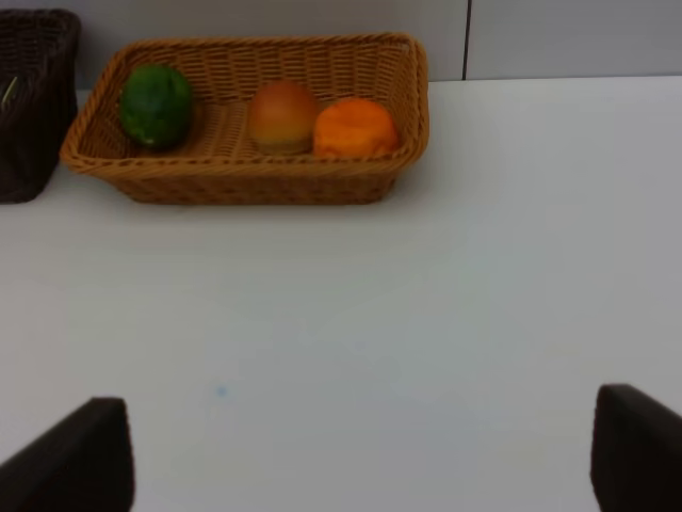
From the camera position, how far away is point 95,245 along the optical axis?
539mm

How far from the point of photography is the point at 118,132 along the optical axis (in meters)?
0.57

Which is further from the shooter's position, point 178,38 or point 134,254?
point 178,38

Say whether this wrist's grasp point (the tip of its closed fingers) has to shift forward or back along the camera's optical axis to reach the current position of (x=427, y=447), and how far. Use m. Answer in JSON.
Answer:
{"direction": "forward", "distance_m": 0.274}

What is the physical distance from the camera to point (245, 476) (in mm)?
392

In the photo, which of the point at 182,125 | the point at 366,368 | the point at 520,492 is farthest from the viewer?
the point at 182,125

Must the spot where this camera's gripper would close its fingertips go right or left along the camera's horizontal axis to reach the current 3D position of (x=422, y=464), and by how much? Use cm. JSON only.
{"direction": "right", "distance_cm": 4.4}

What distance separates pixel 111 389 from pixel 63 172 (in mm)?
260

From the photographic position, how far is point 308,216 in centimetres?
54.2

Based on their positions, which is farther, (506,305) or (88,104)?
(88,104)

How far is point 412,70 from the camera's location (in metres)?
0.57

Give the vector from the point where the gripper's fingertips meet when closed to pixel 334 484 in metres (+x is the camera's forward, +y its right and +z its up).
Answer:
(0.264, -0.008, -0.102)

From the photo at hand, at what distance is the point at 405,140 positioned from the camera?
0.52 m

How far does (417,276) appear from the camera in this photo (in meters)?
0.49

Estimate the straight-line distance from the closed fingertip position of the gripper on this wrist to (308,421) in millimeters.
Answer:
303

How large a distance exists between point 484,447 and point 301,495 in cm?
11.3

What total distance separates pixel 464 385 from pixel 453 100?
325 mm

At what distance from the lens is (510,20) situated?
605 millimetres

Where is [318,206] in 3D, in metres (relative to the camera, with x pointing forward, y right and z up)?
(0.549, -0.019, 0.046)

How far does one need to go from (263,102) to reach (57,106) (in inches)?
7.38

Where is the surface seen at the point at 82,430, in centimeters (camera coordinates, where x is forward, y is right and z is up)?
(10.2, -4.0, -2.7)

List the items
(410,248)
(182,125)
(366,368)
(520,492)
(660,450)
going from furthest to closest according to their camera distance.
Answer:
1. (182,125)
2. (410,248)
3. (366,368)
4. (520,492)
5. (660,450)

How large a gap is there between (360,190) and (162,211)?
176 mm

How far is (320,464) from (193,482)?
0.08 meters

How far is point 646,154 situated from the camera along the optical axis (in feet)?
1.83

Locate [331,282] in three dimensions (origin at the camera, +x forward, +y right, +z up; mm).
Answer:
(491, -6, -17)

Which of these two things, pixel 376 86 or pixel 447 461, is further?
pixel 376 86
